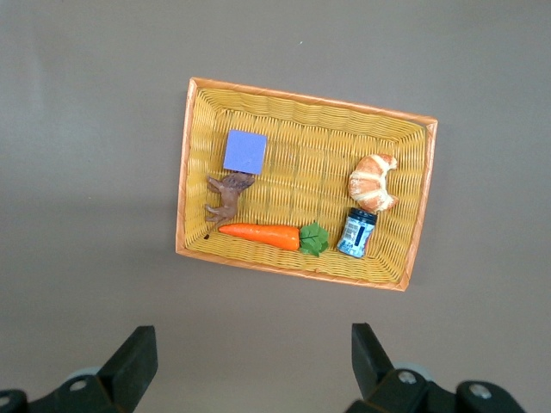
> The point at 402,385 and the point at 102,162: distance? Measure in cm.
62
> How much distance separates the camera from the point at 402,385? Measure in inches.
4
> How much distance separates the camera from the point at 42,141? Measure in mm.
587
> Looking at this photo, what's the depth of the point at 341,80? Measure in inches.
22
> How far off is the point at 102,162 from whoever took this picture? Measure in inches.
23
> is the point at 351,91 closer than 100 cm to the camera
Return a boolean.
True
